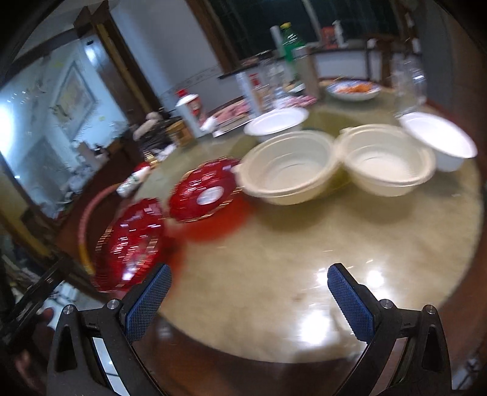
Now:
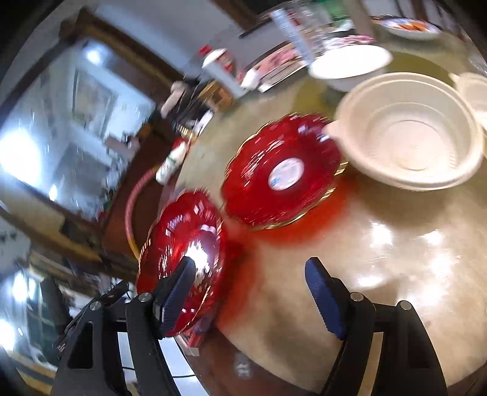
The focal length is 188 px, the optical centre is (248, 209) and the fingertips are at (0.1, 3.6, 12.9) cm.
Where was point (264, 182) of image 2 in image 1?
[194, 200]
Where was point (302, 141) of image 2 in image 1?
[226, 176]
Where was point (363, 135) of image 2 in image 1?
[261, 174]
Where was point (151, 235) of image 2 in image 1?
[113, 226]
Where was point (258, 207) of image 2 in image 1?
[187, 212]
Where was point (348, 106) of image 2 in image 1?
[252, 155]
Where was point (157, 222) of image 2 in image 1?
[118, 218]
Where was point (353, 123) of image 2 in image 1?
[253, 166]
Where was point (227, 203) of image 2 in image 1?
[168, 210]
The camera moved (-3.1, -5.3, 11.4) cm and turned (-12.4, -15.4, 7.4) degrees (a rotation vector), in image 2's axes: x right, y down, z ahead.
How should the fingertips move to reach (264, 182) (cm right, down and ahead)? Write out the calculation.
Same point in image 1: (194, 200)
Lens distortion: too large to triangulate
Depth ≈ 23.7 cm
Right of the camera = (x − centre x) × depth ÷ focal length = (264 − 248) × 23.7 ÷ 188 = 2.0 cm
Down from the camera = (y − centre y) × depth ÷ focal length = (182 − 209) × 23.7 ÷ 188 = -3.4 cm
Offset = (right, down, depth) − fingertips = (2.0, -3.4, 23.7) − (0.1, 3.6, 12.9) = (1.9, -7.0, 10.8) cm
Between the fingers? no
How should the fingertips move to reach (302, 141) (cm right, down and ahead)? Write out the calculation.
Same point in image 1: (226, 176)
Lens distortion: too large to triangulate
Depth ≈ 21.4 cm
Right of the camera ≈ 6.7 cm
Down from the camera ≈ -8.4 cm
Offset = (right, down, depth) − fingertips = (6.7, -8.4, 21.4) − (0.1, 3.6, 12.9) = (6.6, -12.0, 8.5) cm
Between the fingers? no
